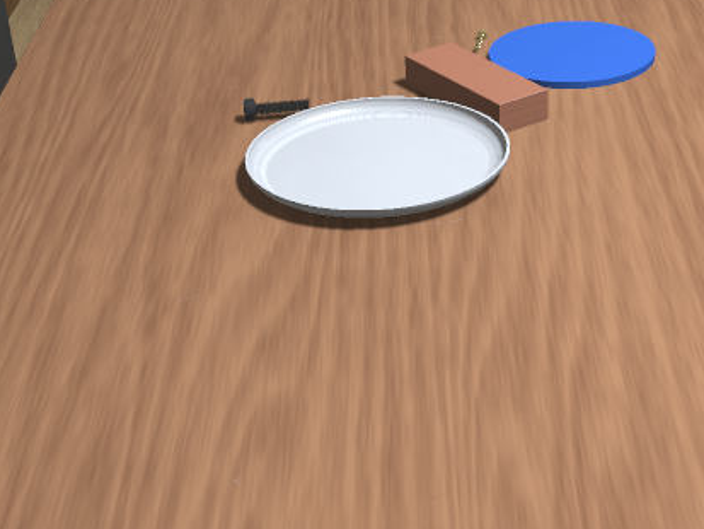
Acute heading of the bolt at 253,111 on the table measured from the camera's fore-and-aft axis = 89°
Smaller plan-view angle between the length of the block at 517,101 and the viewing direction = 29°
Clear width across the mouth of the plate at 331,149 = 13.1 centimeters
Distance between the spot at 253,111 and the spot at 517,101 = 14.5 centimeters
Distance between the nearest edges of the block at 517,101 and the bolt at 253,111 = 6.3 centimeters
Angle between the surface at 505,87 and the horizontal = 0°
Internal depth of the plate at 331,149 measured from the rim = 0.8 centimeters
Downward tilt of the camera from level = 29°
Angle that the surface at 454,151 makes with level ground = 0°
